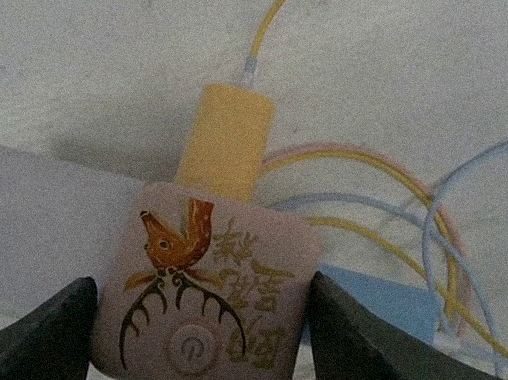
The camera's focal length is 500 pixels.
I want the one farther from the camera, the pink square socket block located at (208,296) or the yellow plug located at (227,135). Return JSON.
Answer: {"result": "yellow plug"}
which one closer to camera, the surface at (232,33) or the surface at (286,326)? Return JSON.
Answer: {"result": "surface at (286,326)"}
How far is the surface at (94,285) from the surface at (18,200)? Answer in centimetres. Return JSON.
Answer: {"result_cm": 4.5}
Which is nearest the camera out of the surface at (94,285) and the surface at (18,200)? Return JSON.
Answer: {"result": "surface at (94,285)"}
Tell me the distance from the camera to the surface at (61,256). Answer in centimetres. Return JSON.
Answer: {"result_cm": 15.4}
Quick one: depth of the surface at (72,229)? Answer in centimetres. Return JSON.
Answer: {"result_cm": 15.6}
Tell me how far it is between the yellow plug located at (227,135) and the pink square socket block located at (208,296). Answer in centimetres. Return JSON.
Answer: {"result_cm": 5.6}
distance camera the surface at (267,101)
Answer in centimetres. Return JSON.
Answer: {"result_cm": 17.0}
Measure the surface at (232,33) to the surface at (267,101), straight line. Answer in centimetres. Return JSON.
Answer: {"result_cm": 5.9}
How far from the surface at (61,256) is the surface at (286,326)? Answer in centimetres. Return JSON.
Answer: {"result_cm": 7.4}
